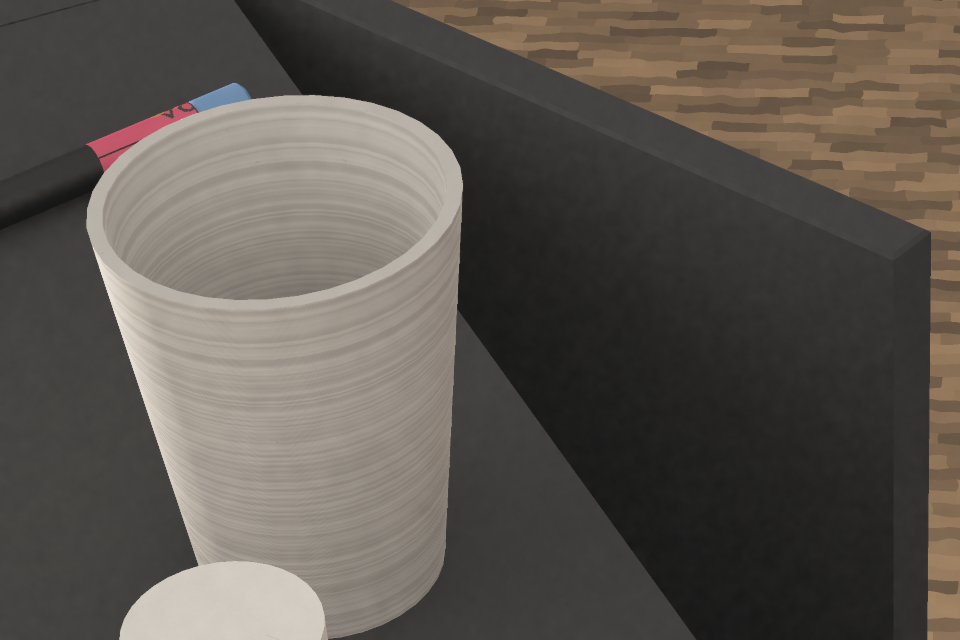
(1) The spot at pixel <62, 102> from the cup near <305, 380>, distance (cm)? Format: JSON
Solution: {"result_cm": 23.8}
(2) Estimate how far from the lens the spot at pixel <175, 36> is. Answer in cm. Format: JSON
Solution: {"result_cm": 83.1}
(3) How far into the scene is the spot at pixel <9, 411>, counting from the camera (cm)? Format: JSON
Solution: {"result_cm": 70.8}
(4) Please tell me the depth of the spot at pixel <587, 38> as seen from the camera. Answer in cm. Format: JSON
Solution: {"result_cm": 334.5}
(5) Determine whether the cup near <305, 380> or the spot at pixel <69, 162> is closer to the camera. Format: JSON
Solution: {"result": "cup near <305, 380>"}
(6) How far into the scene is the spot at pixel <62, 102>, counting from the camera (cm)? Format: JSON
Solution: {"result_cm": 80.9}
